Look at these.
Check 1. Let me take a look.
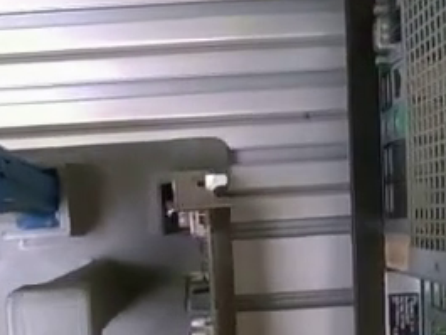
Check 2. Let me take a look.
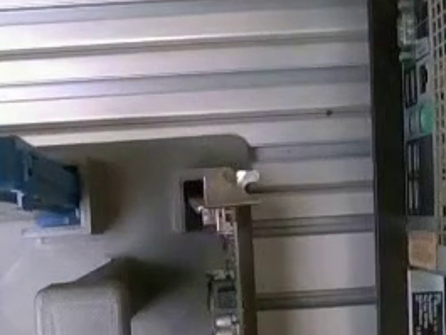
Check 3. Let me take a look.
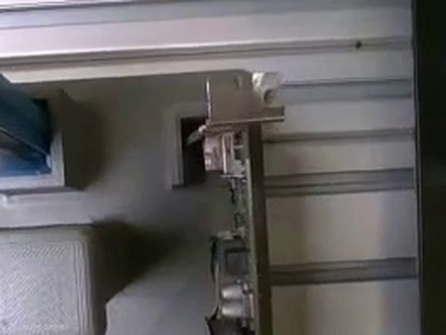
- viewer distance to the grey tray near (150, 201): 285 mm
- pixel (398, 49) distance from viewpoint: 300 mm
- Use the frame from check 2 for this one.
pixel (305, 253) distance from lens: 355 mm
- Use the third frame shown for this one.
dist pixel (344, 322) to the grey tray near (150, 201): 101 mm
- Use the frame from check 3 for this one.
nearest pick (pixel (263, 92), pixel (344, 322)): pixel (263, 92)
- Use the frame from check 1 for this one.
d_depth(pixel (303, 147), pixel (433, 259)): 89 mm
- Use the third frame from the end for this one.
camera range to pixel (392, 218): 329 mm
